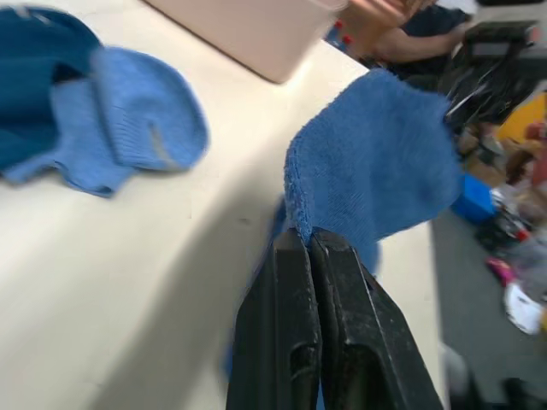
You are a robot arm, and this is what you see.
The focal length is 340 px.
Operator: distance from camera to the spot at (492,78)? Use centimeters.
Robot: Roughly 20.1 cm.
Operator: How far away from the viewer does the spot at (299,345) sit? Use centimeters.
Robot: Depth: 5.5 cm.
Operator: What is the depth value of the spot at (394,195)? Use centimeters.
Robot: The depth is 17.5 cm.
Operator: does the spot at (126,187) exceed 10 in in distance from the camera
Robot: no
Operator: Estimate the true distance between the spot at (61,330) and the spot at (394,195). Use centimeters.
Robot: 16.4 cm or so.
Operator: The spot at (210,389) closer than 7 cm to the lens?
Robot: no
